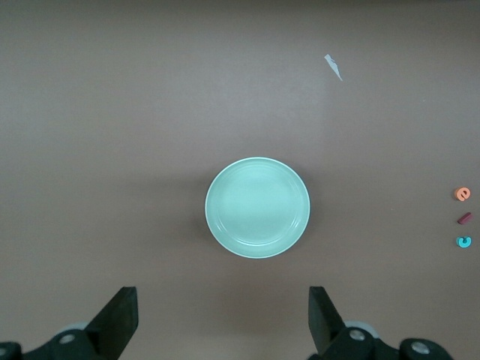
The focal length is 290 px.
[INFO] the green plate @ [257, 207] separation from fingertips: 16.0 inches
